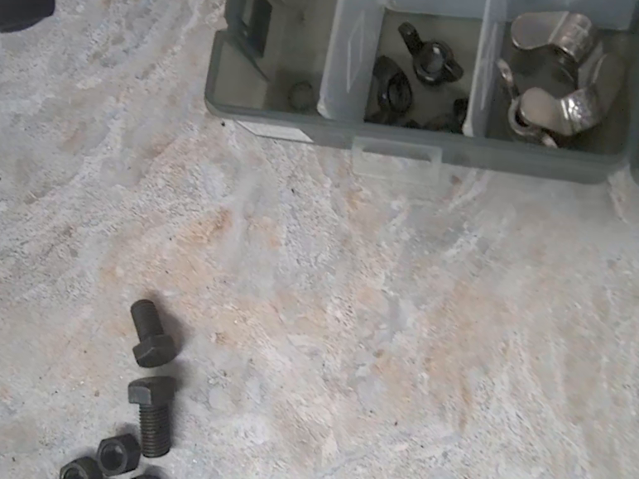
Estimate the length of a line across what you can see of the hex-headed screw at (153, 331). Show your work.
Actual span ≈ 3.6 cm
Edges: (152, 301), (156, 366)
Apparent span = √((156 - 152)² + (366 - 301)²) = 65 px
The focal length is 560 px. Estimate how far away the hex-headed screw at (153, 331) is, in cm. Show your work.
Depth = focal length × actual span / apparent span = 560 × 3.6 / 65 = 31.0 cm
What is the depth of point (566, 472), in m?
0.277
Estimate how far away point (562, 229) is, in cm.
28.0
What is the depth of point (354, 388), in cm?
30.3
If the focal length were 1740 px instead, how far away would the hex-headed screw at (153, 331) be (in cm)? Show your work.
Depth = focal length × actual span / apparent span = 1740 × 3.6 / 65 = 96.4 cm
